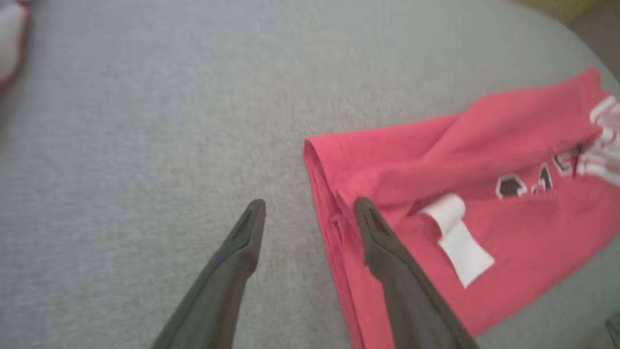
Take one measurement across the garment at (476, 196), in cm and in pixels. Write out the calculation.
True size ≈ 13.7 cm
Edge pixels: (457, 114), (506, 316)
Size in the image = √((506 - 457)² + (316 - 114)²) = 208 px
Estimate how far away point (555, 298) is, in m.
0.18
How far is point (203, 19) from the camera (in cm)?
16.6
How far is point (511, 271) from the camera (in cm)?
15.1
